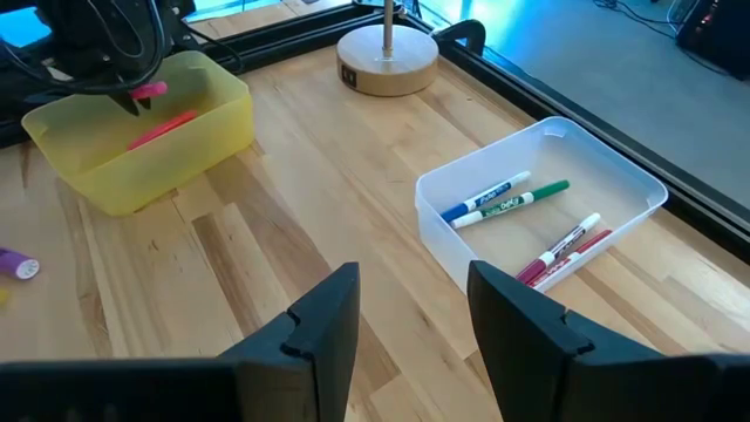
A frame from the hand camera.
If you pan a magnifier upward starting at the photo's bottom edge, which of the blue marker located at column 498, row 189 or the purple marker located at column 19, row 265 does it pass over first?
the purple marker
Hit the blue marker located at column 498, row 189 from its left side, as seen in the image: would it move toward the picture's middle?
no
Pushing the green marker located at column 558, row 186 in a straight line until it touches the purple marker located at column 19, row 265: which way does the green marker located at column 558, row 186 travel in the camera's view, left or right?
left
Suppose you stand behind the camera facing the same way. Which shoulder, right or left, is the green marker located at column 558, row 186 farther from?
left
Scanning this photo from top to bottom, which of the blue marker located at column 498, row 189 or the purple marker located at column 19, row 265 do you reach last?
the purple marker
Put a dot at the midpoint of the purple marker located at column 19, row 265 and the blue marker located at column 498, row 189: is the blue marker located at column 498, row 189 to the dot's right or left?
right
